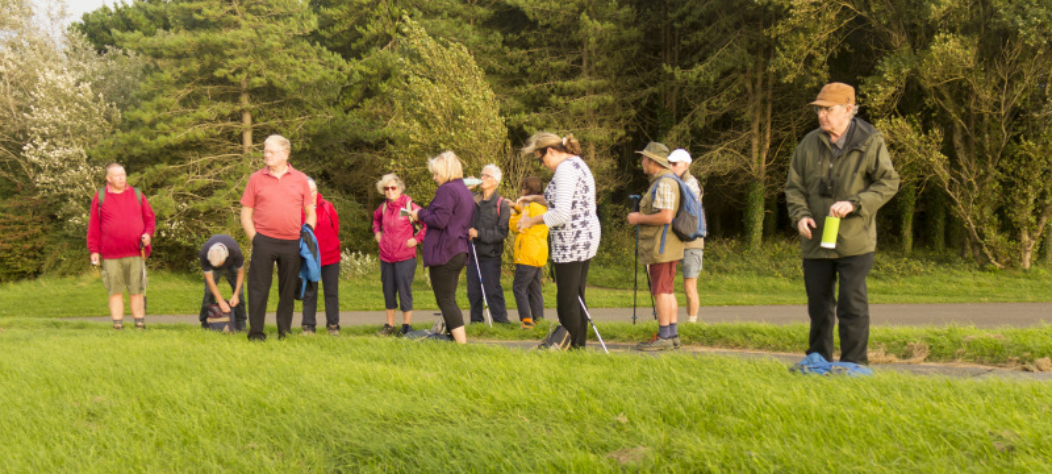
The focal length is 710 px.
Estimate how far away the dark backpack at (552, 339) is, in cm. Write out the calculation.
Opposite edges: (536, 346), (569, 346)
Physical size ≈ 30.4 cm
Size in the image = 569 - 536 = 33 px
Distance from the camera = focal length × physical size / size in the image = 710 × 30.4 / 33 = 654.1 cm
